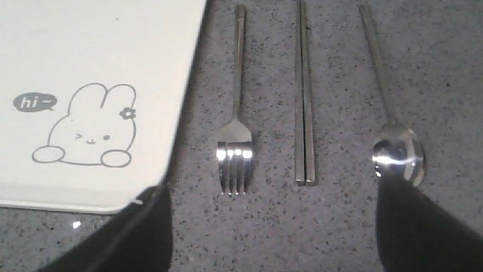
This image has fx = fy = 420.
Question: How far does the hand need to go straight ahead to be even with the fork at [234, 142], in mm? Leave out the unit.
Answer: 167

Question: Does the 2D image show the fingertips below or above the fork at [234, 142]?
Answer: below

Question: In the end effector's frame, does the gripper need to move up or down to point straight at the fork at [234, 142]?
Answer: down

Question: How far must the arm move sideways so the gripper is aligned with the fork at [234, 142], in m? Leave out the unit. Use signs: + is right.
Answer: -0.03

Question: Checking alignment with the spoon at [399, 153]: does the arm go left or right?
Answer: right

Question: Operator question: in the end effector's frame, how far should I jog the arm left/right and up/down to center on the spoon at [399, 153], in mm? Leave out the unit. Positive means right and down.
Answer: [88, 69]

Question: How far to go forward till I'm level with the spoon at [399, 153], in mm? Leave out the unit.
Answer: 167

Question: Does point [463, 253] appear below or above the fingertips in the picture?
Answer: below

